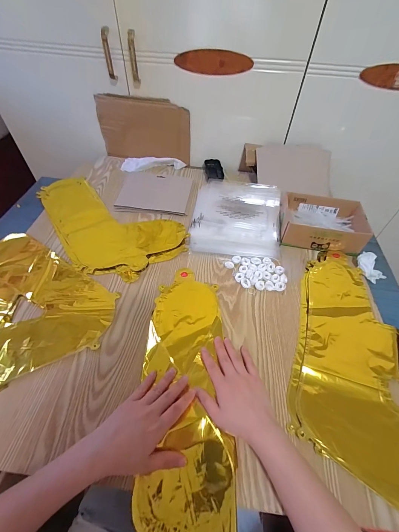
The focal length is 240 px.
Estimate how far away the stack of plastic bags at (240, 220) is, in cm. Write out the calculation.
Opposite edges: (191, 221), (279, 221)
Real span ≈ 23.3 cm
Apparent span = 279 - 191 = 88 px
Distance from the camera = focal length * real span / apparent span = 240 * 23.3 / 88 = 63.5 cm
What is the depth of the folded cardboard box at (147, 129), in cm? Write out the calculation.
Opposite edges: (98, 121), (190, 130)
Real span ≈ 28.2 cm
Apparent span = sqrt((190 - 98)^2 + (130 - 121)^2) = 92 px
Distance from the camera = focal length * real span / apparent span = 240 * 28.2 / 92 = 73.6 cm
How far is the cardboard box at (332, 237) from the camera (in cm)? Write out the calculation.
Opposite edges: (281, 219), (372, 231)
Real span ≈ 22.3 cm
Apparent span = sqrt((372 - 281)^2 + (231 - 219)^2) = 92 px
Distance from the camera = focal length * real span / apparent span = 240 * 22.3 / 92 = 58.2 cm
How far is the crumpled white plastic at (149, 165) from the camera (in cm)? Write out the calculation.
Opposite edges: (120, 168), (186, 165)
Real span ≈ 20.8 cm
Apparent span = sqrt((186 - 120)^2 + (168 - 165)^2) = 66 px
Distance from the camera = focal length * real span / apparent span = 240 * 20.8 / 66 = 75.6 cm
